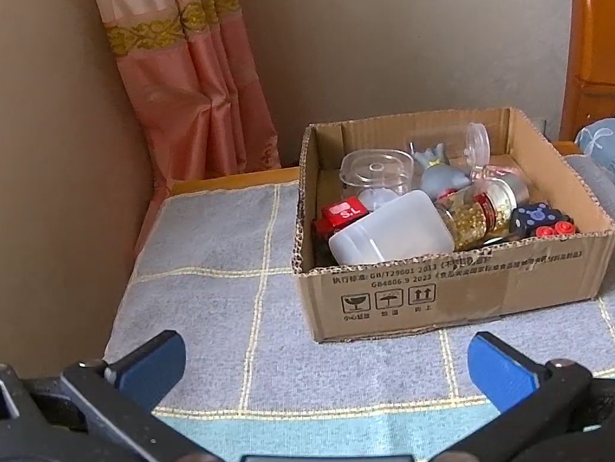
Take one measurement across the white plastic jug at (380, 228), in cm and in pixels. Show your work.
Actual size ≈ 9.0 cm
Edges: (333, 235), (442, 220)
Size in the image = √((442 - 333)² + (235 - 220)²) = 110 px
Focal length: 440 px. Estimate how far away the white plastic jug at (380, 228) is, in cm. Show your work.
Depth = focal length · actual size / size in the image = 440 · 9.0 / 110 = 36.0 cm
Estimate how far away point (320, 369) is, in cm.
32.6
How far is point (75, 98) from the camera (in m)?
0.60
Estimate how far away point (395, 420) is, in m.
0.28
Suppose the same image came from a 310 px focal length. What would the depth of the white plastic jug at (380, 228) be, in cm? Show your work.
Depth = focal length · actual size / size in the image = 310 · 9.0 / 110 = 25.4 cm
